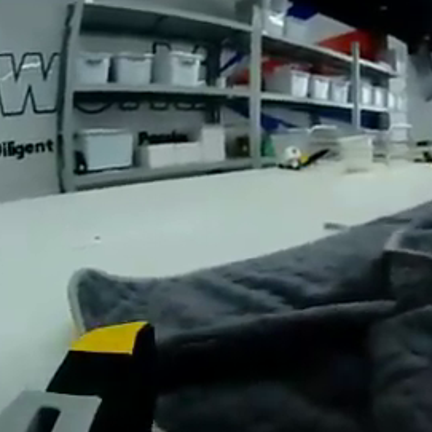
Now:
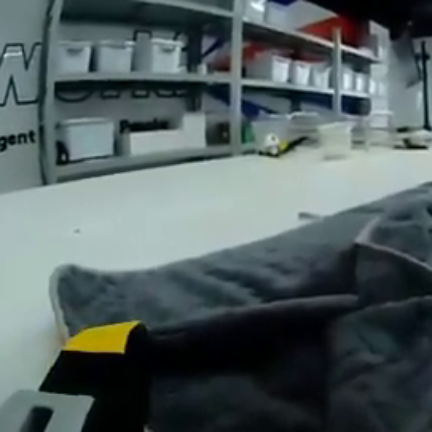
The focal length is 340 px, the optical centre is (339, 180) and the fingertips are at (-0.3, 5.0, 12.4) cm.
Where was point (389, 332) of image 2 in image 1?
out of view
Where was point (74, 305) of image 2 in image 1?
[94, 311]
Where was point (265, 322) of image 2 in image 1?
[299, 329]
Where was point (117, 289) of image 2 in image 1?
[139, 295]
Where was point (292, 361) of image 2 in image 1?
[330, 368]
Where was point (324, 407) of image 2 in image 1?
[368, 413]
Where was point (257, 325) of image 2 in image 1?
[291, 332]
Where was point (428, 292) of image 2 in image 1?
out of view
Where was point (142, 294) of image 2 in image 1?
[166, 301]
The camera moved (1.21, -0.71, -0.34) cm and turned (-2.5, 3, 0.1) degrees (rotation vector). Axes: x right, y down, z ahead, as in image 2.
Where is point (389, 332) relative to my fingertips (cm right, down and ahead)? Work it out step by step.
Match in image 1: out of view, so can't triangulate
Estimated depth ≈ 16.2 cm
Right of the camera ≈ 2.6 cm
Down from the camera ≈ 7.9 cm
From the fingertips = (right, down, depth) − fingertips = (2.6, 7.9, 16.2) − (-0.3, 5.0, 12.4) = (2.9, 2.9, 3.8) cm
Would the fingertips close on that exact spot? no
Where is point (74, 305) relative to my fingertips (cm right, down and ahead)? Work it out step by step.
Match in image 1: (94, 311)
Lens distortion: too large to triangulate
Estimated depth ≈ 17.5 cm
Right of the camera ≈ -19.1 cm
Down from the camera ≈ 9.0 cm
From the fingertips = (right, down, depth) − fingertips = (-19.1, 9.0, 17.5) − (-0.3, 5.0, 12.4) = (-18.8, 4.0, 5.1) cm
Would the fingertips close on that exact spot? no
